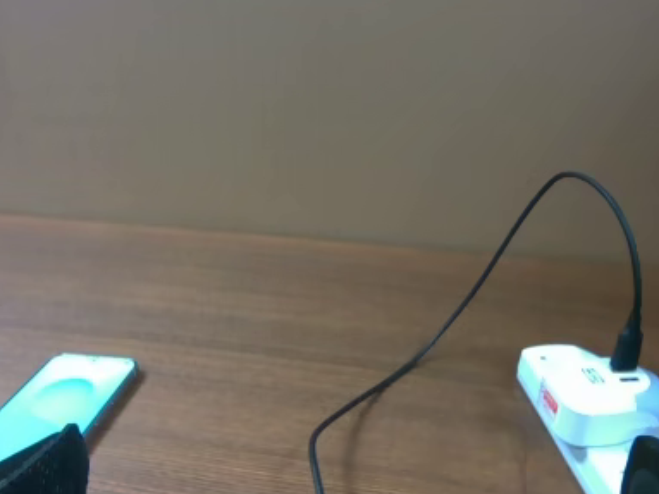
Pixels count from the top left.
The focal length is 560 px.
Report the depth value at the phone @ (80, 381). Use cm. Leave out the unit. 38.8
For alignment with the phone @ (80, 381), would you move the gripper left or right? left
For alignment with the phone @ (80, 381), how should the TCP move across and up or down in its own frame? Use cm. left by 19.5, down by 17.0
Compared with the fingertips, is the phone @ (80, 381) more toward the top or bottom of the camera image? top
